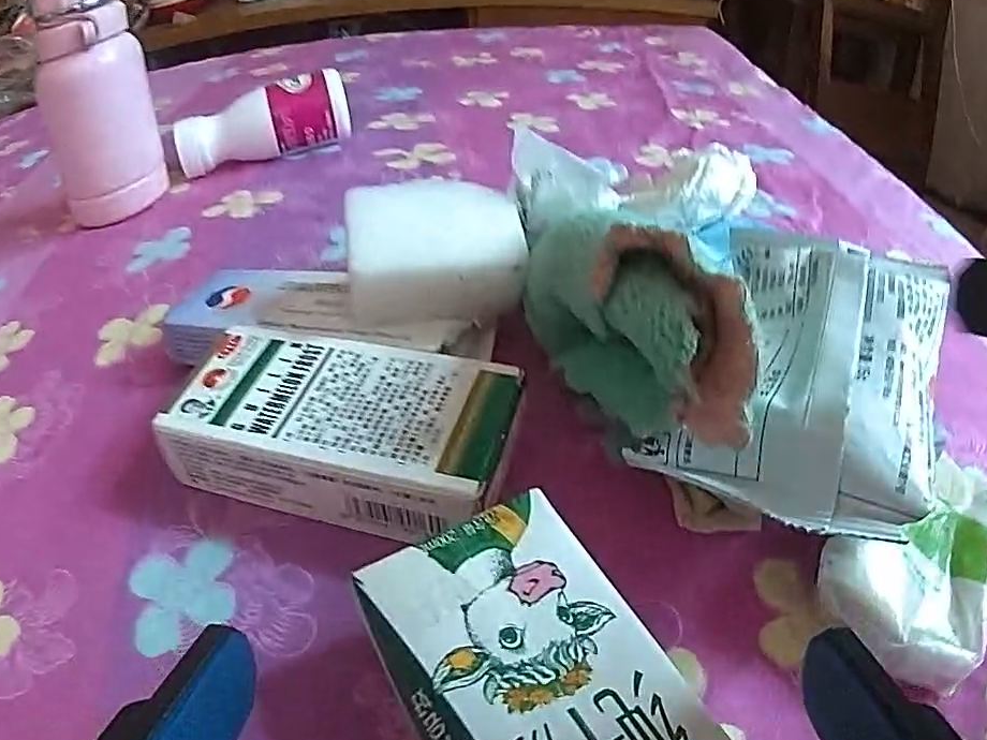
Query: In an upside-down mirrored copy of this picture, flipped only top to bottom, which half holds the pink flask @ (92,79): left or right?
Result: left
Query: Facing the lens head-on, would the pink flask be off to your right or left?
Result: right
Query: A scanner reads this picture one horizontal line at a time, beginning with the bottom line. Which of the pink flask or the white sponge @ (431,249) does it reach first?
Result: the white sponge
